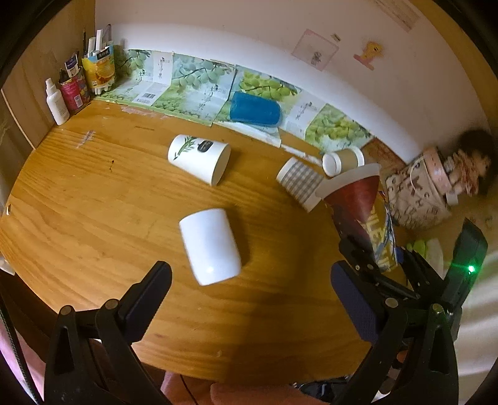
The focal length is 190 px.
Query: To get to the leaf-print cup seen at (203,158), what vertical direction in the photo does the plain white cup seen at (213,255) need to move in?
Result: Up
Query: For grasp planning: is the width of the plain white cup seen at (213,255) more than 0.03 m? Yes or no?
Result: Yes
